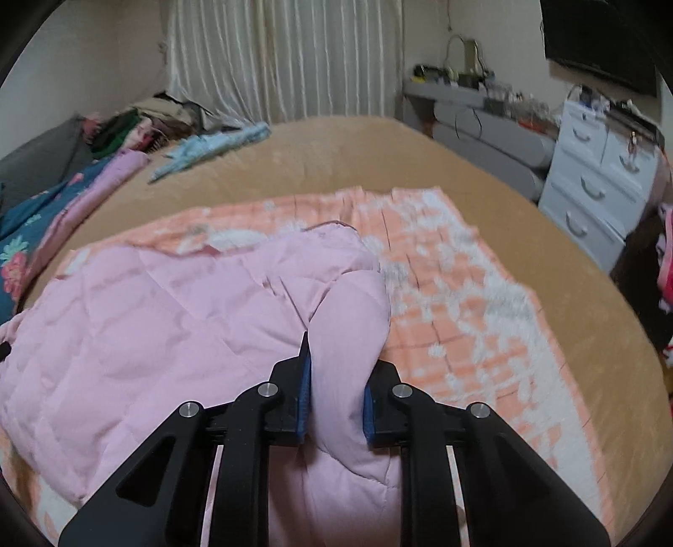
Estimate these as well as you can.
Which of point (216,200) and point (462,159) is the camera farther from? Point (462,159)
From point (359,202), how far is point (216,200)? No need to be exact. Approx. 306 millimetres
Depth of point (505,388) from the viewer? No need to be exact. Approx. 181 millimetres
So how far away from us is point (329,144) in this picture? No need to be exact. Approx. 758 millimetres
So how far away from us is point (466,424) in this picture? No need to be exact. Approx. 59 millimetres
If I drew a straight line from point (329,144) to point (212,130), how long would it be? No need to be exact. Approx. 1729 millimetres
